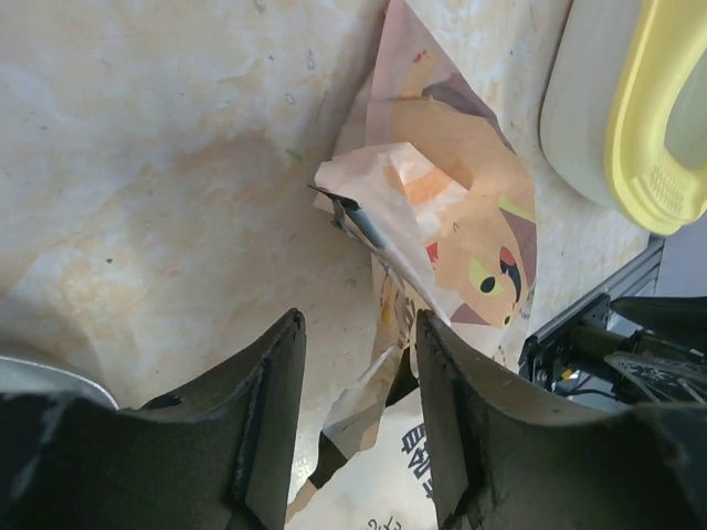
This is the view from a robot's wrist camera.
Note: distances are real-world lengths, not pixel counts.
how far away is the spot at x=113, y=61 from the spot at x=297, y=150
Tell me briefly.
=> About 10.0 cm apart.
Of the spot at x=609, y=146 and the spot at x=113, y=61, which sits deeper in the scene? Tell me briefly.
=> That's the spot at x=609, y=146.
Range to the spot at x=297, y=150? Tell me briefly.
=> The spot at x=297, y=150 sits about 25.2 cm away.
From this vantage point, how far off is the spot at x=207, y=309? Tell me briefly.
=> Approximately 24.2 cm.
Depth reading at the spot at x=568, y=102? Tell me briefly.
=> Close to 36.7 cm.
